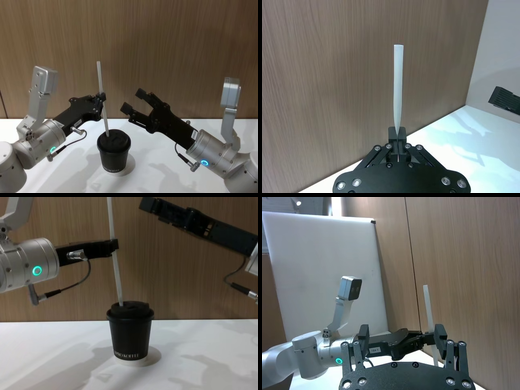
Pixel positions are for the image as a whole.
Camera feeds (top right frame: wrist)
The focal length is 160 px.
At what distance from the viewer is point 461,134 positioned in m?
0.560

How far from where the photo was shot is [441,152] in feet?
1.540

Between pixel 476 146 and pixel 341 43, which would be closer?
pixel 341 43

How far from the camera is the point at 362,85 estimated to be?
1.178ft

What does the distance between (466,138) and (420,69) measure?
0.953ft

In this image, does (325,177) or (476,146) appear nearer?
(325,177)

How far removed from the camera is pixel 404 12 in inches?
14.48

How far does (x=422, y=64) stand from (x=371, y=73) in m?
0.180

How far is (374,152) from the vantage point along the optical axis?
15.3 cm

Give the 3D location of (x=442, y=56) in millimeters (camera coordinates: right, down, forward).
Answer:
(171, -135, 526)

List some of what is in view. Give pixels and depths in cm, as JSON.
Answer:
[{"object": "straw", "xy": [397, 86], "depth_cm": 15.3}, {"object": "wooden wall", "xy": [334, 72], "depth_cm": 30.6}]

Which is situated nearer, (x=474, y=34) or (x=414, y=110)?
(x=414, y=110)

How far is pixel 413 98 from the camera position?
19.72 inches

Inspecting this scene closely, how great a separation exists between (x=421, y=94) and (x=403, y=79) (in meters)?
0.113

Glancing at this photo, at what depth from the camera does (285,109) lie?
270mm

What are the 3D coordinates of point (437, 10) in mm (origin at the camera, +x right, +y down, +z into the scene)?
(132, -244, 439)

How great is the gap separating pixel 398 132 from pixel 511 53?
0.661 meters

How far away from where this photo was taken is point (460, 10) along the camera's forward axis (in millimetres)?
508
